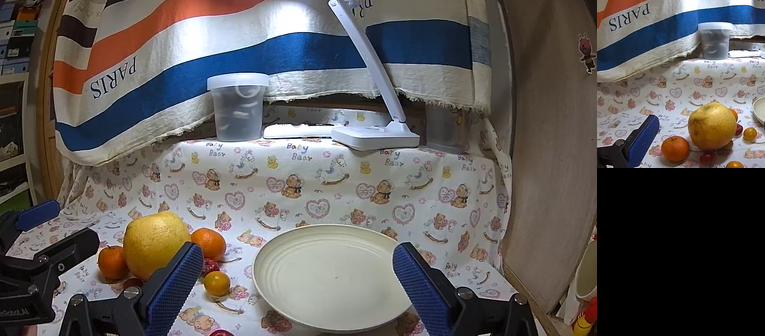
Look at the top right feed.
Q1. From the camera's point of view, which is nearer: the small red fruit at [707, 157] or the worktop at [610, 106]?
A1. the small red fruit

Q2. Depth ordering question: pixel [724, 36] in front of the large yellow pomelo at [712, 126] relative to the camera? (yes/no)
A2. no

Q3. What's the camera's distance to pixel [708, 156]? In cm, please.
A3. 17.6cm

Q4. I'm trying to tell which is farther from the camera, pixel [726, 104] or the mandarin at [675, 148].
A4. pixel [726, 104]

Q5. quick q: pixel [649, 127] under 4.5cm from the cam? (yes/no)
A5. no

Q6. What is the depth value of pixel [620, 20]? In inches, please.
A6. 10.9in

